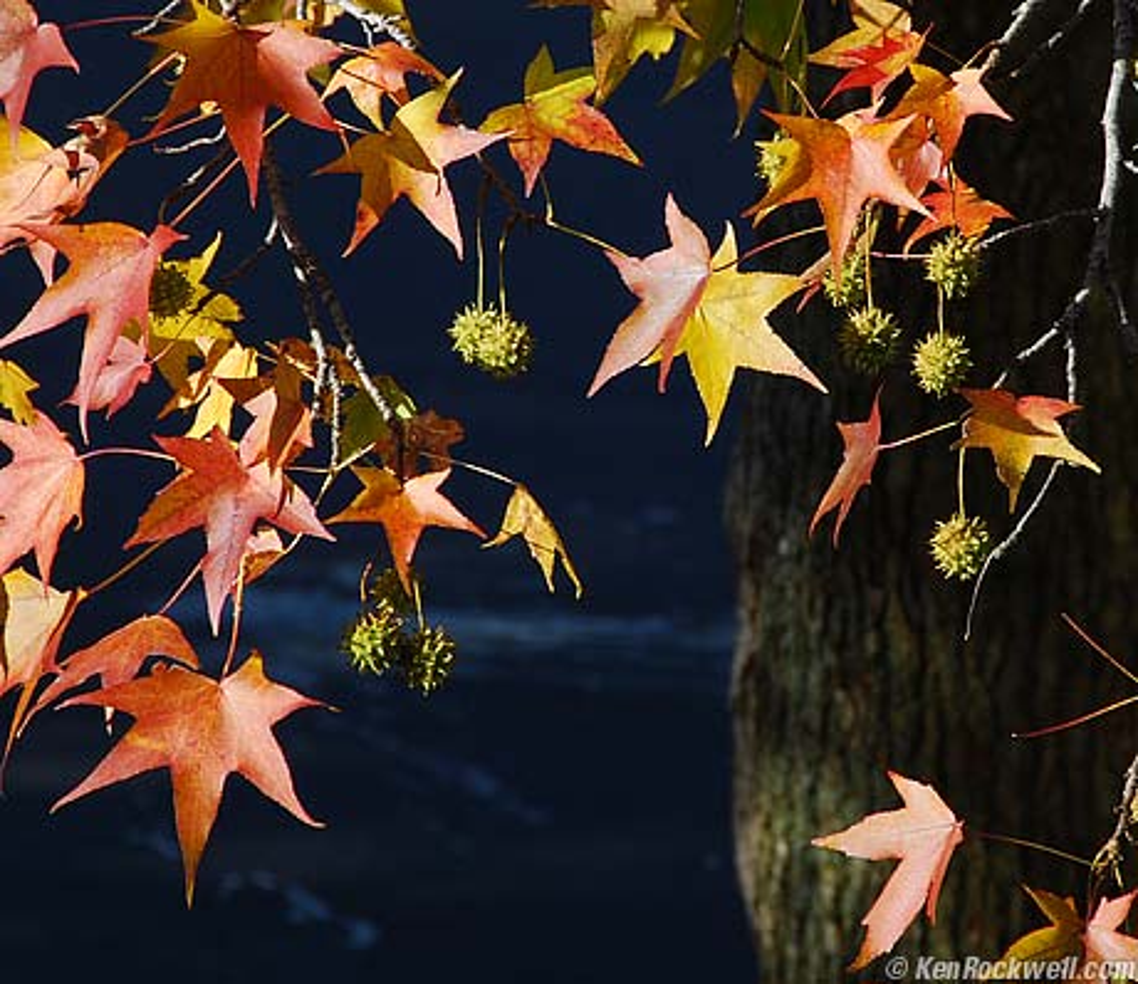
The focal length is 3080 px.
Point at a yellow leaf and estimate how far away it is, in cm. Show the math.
Position in the image: (535, 537)
Endpoints: (510, 498), (580, 597)
Apparent span = √((580 - 510)² + (597 - 498)²) = 121 px
Real span ≈ 4.9 cm
Distance from the camera = focal length · real span / apparent span = 3080 · 4.9 / 121 = 124.7 cm
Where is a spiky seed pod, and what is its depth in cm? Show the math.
Position in the image: (493, 339)
Endpoints: (456, 320), (528, 362)
Apparent span = √((528 - 456)² + (362 - 320)²) = 83 px
Real span ≈ 3.5 cm
Distance from the camera = focal length · real span / apparent span = 3080 · 3.5 / 83 = 129.9 cm
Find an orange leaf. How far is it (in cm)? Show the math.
Position in the image: (199, 745)
Endpoints: (53, 807), (322, 705)
Apparent span = √((322 - 53)² + (807 - 705)²) = 288 px
Real span ≈ 11.5 cm
Distance from the camera = focal length · real span / apparent span = 3080 · 11.5 / 288 = 123.0 cm
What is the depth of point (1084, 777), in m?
1.884
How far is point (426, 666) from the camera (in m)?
1.249
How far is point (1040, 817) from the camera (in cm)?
188.3
